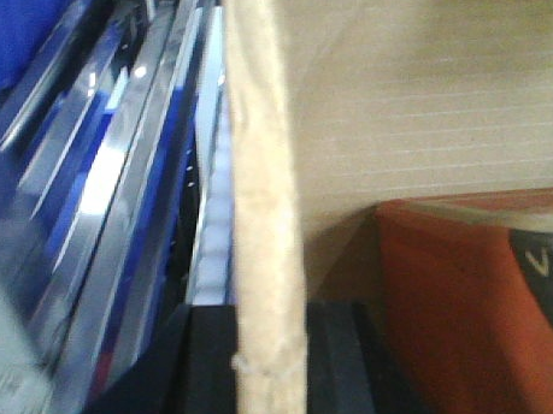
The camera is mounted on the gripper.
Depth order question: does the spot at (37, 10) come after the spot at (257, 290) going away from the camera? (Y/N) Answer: Y
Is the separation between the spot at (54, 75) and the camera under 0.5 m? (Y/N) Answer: N
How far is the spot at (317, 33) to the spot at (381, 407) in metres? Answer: 0.206
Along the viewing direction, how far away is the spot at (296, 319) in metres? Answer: 0.083
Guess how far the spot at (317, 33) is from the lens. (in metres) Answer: 0.262
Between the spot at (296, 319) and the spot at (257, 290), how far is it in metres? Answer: 0.007
